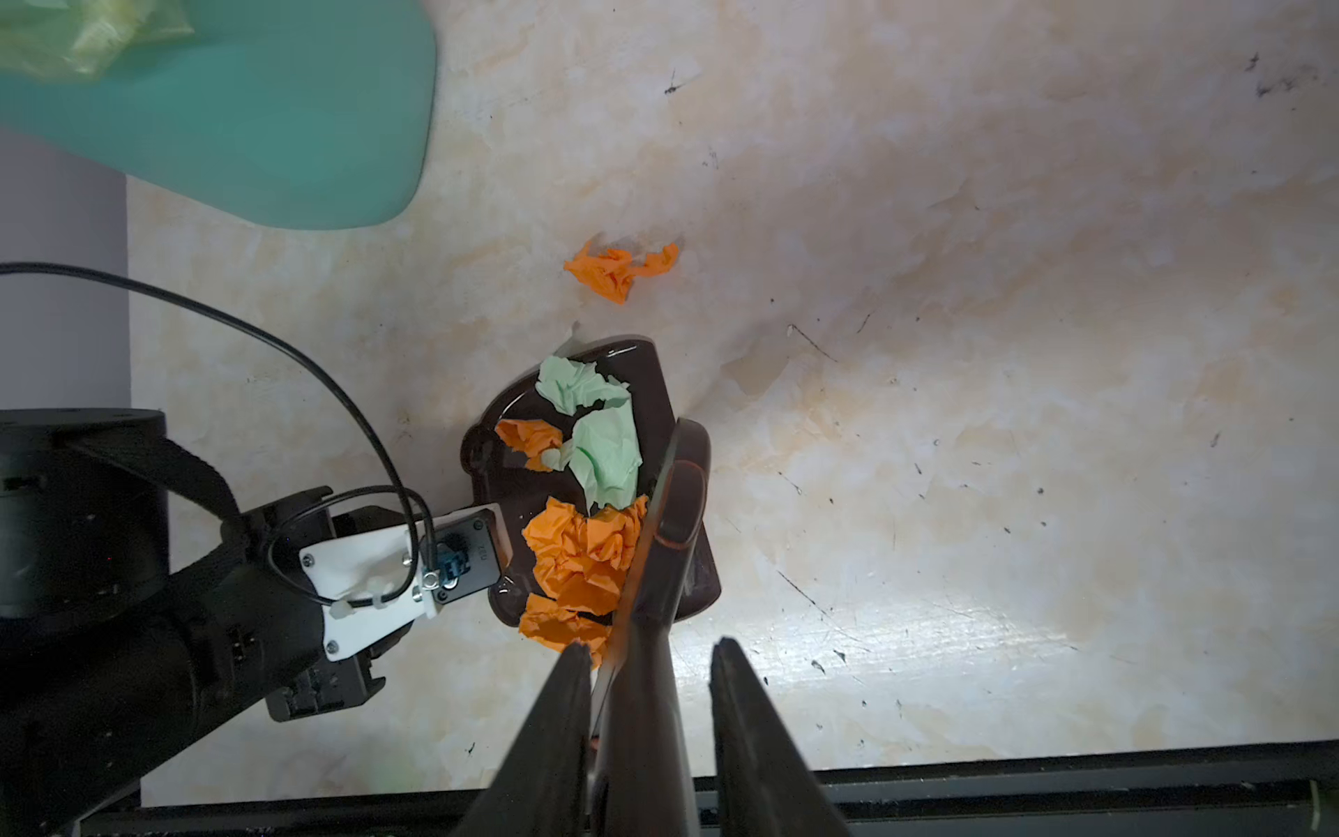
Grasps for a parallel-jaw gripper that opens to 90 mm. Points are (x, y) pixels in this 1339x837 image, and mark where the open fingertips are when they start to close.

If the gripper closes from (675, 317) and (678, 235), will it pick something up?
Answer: No

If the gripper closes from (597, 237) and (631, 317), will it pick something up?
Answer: Yes

